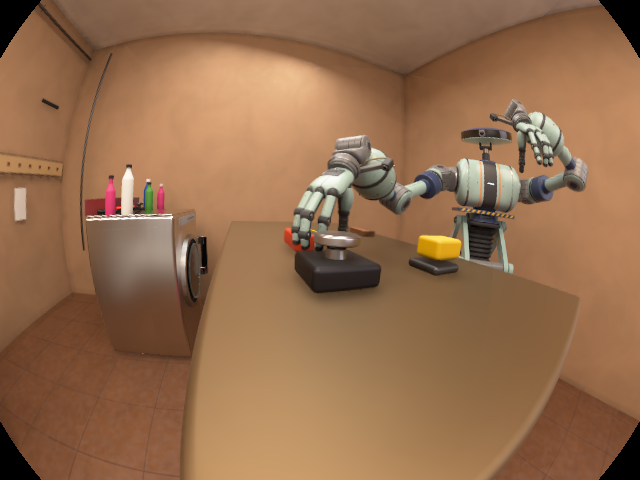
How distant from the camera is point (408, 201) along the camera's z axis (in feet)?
2.224

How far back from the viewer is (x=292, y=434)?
0.263ft

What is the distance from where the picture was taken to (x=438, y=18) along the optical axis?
1.008m

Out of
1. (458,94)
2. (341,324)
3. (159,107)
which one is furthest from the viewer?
(458,94)

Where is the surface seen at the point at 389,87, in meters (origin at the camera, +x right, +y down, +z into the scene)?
(0.828, -1.818, 2.118)

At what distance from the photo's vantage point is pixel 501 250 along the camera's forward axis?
0.715 meters

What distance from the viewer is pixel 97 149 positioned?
1195mm

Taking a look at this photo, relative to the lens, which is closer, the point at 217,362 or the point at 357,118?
the point at 217,362

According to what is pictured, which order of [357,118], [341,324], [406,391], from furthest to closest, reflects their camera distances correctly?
1. [357,118]
2. [341,324]
3. [406,391]

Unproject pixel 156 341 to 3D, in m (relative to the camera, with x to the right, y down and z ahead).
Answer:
(-0.969, 0.601, 0.965)

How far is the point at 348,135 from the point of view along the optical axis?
205.9 cm

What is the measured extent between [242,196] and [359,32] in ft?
6.513

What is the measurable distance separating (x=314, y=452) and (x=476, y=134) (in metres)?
1.088

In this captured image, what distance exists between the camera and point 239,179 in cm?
178.7

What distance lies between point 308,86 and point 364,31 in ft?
2.730

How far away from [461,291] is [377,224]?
213.0cm

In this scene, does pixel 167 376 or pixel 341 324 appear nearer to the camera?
pixel 341 324

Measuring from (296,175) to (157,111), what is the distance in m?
1.488

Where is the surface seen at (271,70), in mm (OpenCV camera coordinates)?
(-466, -1630, 1662)

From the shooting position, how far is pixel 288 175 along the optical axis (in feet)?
6.340

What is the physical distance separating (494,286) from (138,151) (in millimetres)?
2369

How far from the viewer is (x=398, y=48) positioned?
161.1 cm

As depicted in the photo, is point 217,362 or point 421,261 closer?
point 217,362
